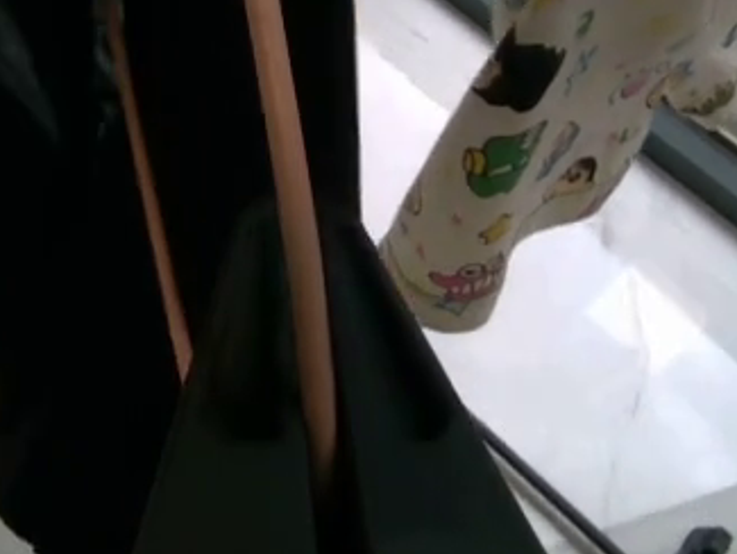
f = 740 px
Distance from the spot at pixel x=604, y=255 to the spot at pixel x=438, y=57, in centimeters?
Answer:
47.7
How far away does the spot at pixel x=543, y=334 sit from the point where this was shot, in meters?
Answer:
1.222
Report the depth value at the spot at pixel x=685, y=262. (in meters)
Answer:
1.357
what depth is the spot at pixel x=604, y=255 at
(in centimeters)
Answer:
132.1
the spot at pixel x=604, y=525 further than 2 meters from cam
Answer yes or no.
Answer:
No.
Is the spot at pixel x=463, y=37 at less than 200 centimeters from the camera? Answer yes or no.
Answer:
Yes.
